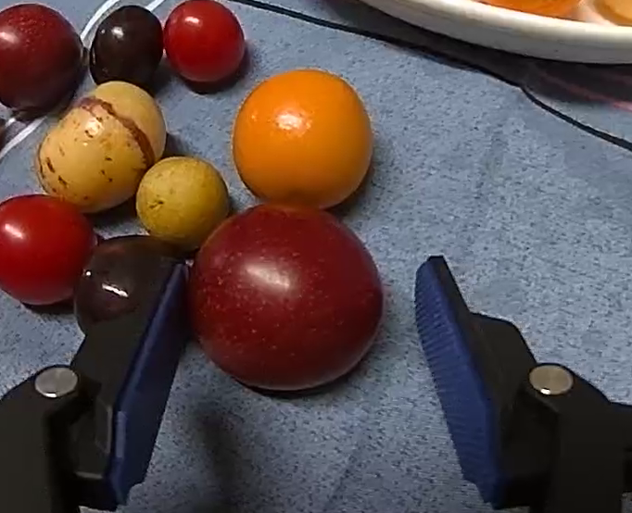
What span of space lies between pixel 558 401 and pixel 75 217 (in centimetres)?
12.2

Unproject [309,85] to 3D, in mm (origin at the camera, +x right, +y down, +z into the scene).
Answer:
(-2, -44, 141)

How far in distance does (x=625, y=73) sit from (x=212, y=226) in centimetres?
14.9

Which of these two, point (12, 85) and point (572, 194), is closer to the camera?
point (572, 194)

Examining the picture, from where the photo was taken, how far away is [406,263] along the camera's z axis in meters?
0.148

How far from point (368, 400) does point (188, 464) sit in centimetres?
4.4

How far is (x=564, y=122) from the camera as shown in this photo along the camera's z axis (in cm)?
16.2

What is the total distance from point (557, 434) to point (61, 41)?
190 millimetres

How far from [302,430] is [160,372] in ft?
0.140

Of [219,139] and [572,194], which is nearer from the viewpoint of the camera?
[572,194]

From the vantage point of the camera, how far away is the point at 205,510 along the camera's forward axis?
121mm

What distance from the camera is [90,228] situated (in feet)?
0.479

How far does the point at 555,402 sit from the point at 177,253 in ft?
0.326

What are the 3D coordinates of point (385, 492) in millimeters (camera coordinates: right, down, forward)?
(15, 54, 120)

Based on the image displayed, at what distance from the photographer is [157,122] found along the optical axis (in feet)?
0.501

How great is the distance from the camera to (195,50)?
175 mm

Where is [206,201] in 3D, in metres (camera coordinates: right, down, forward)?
(-0.028, -0.014, 0.143)

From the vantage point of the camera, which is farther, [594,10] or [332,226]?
[594,10]

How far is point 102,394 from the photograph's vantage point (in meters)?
0.081

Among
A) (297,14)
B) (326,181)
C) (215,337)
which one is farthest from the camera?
(297,14)

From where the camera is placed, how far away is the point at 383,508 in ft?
0.389

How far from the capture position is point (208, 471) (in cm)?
12.6

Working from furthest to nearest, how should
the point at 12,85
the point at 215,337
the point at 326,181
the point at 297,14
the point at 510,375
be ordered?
the point at 297,14
the point at 12,85
the point at 326,181
the point at 215,337
the point at 510,375
